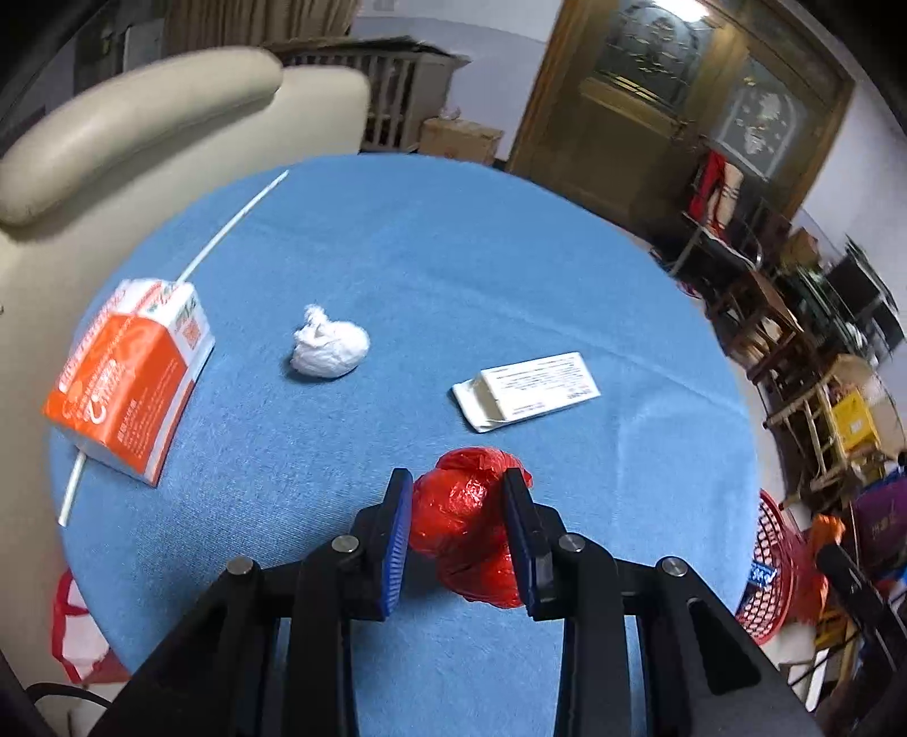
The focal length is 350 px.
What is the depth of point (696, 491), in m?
0.257
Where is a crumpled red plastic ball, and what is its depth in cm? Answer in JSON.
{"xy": [471, 533], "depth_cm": 11.0}
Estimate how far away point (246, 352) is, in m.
0.239
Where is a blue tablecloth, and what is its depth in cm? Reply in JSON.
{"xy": [454, 255], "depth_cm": 36.8}
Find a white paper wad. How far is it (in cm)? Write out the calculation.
Location: (329, 349)
Edges: (315, 377), (341, 321)
Span in pixels = √((341 − 315)² + (377 − 321)²) = 62 px
Real span ≈ 4.3 cm
Distance from the camera = focal length × real span / span in pixels = 350 × 4.3 / 62 = 24.3 cm
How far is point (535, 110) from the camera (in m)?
1.801
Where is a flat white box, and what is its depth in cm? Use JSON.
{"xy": [528, 389], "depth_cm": 25.1}
